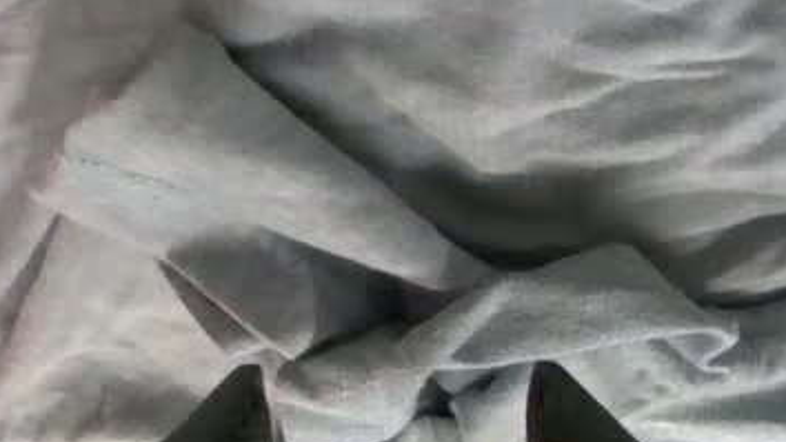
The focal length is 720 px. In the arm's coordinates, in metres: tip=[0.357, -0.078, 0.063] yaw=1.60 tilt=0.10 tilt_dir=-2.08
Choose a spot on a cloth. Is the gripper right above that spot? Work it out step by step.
Cloth: at (385, 69)
Going straight down, the gripper lands at: (422, 203)
Error right in the image ≈ -0.007 m
Error up in the image ≈ 0.029 m
Image right, in the arm's axes = (cos(yaw), sin(yaw)) = (cos(1.60), sin(1.60)) = (-0.029, 1.000)
Image up, in the arm's axes = (-sin(yaw), cos(yaw)) = (-1.000, -0.029)
Move = error right × image right + error up × image up = -0.007 × (-0.029, 1.000) + 0.029 × (-1.000, -0.029) = (-0.029, -0.008) m
New position = tip + move = (0.357, -0.078) + (-0.029, -0.008) = (0.328, -0.086) m
Length of the move = √((-0.029)² + (-0.008)²) = 0.030 m
Lined up (within 0.02 m)? 0.030 ≥ 0.02, so no
